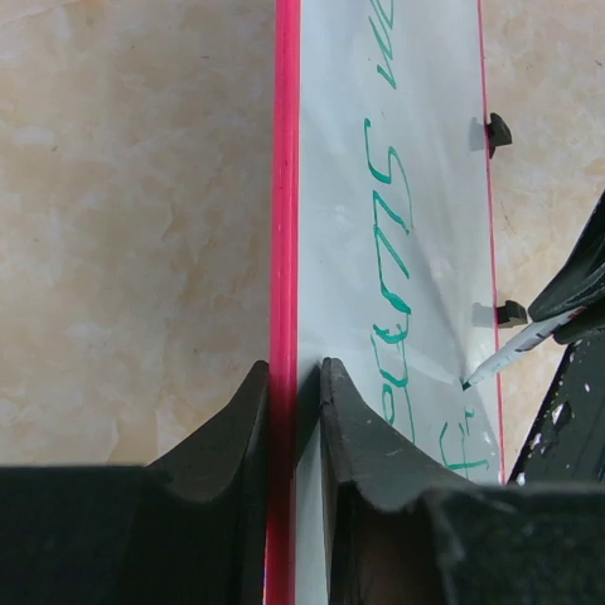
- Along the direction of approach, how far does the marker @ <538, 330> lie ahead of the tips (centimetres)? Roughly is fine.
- 7 centimetres
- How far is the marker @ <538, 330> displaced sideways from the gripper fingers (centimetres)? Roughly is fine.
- right by 11 centimetres
